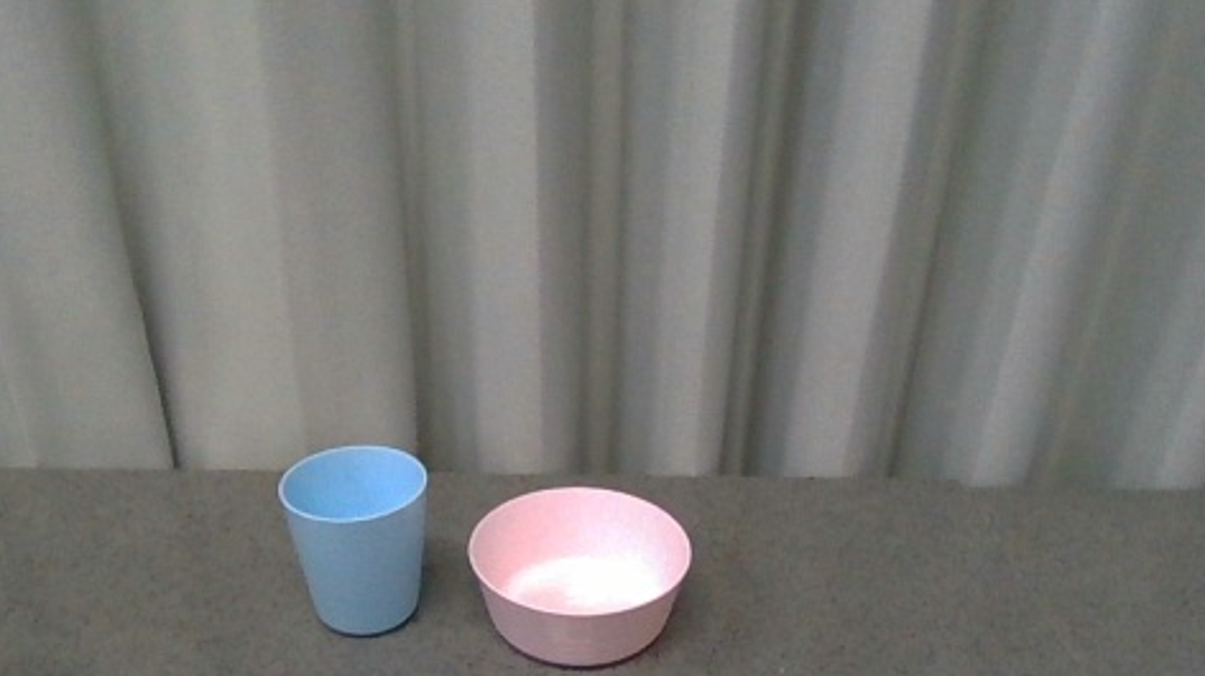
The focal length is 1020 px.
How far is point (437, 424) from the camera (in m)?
0.727
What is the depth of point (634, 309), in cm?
69.0
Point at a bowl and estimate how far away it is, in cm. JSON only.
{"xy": [580, 567], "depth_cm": 60.2}
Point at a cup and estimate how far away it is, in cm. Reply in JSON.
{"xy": [371, 595], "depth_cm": 53.7}
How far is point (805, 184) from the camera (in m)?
0.643
